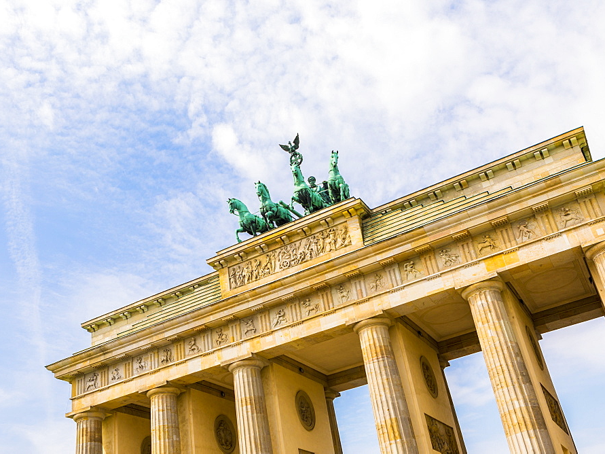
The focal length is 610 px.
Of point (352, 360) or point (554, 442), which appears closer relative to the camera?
point (554, 442)

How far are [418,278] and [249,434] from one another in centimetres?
796

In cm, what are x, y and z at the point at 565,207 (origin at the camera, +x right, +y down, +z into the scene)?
(819, -60, 1894)

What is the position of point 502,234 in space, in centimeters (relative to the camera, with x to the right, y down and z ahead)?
(642, 25, 1955)

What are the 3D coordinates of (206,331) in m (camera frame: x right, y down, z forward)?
(-3.72, 4.03, 23.64)

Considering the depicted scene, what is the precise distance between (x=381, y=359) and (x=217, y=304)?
22.2 ft

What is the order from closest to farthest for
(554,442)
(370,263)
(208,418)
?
(554,442) → (370,263) → (208,418)

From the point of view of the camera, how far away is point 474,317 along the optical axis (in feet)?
63.3

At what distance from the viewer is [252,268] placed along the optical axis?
2453 cm

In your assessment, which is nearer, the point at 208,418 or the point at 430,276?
the point at 430,276

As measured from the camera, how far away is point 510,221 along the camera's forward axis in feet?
63.9

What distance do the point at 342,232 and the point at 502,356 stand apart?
7541 millimetres

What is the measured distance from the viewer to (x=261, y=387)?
22503 mm

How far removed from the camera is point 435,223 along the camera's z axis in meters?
20.1

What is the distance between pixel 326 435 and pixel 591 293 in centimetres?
1190

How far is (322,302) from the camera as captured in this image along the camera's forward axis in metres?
21.7

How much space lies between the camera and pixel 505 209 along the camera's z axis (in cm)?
1935

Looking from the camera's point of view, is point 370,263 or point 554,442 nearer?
point 554,442

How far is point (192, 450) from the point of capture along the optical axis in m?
23.4

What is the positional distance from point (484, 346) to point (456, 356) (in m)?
7.20

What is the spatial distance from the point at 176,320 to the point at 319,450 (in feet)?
25.1

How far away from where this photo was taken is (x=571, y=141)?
2106 centimetres

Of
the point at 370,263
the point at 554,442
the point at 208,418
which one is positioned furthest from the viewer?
the point at 208,418
